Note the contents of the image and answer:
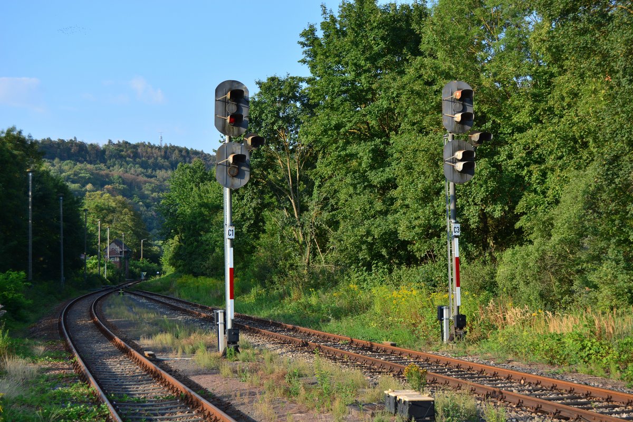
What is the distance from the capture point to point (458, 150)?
13.1 meters

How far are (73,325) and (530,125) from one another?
19237 millimetres

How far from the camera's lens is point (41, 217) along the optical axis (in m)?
52.3

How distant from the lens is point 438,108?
66.3ft

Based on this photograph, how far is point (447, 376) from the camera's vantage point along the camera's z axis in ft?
29.7

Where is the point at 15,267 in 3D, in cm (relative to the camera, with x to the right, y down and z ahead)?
(-2578, 481, 4534)

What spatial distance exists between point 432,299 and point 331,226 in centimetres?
1388

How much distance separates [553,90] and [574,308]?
24.3 ft

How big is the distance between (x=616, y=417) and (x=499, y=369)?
120 inches

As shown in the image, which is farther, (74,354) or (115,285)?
(115,285)

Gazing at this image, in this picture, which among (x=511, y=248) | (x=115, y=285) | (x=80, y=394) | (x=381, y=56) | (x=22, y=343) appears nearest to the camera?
(x=80, y=394)

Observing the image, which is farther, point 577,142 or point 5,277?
point 5,277

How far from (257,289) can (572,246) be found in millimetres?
19504

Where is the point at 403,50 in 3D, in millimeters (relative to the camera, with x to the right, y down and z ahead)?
(4085, -7491, 24766)

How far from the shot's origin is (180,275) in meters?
52.5

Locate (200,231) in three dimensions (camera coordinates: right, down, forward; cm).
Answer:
(-965, 169, 4412)

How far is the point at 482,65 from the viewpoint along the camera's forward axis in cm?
2016

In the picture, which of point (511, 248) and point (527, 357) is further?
point (511, 248)

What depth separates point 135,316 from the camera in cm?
2361

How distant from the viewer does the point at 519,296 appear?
14766mm

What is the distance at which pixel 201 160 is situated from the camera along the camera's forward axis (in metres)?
73.3

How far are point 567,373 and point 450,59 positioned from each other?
43.2 ft

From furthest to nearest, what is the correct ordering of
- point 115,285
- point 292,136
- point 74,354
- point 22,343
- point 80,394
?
1. point 115,285
2. point 292,136
3. point 22,343
4. point 74,354
5. point 80,394
